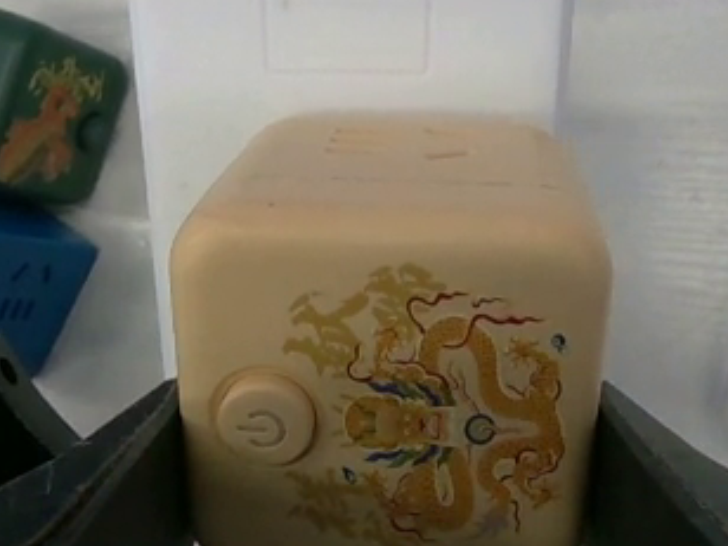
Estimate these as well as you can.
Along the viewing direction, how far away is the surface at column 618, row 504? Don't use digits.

One hundred sixteen millimetres

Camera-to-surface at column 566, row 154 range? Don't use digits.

One hundred forty-four millimetres

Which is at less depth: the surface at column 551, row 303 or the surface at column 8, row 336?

The surface at column 551, row 303

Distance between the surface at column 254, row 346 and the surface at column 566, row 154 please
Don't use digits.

Fifty-nine millimetres

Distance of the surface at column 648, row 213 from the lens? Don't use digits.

Two hundred seventy-nine millimetres

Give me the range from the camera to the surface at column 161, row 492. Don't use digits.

One hundred twenty-one millimetres

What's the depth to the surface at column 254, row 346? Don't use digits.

One hundred nineteen millimetres

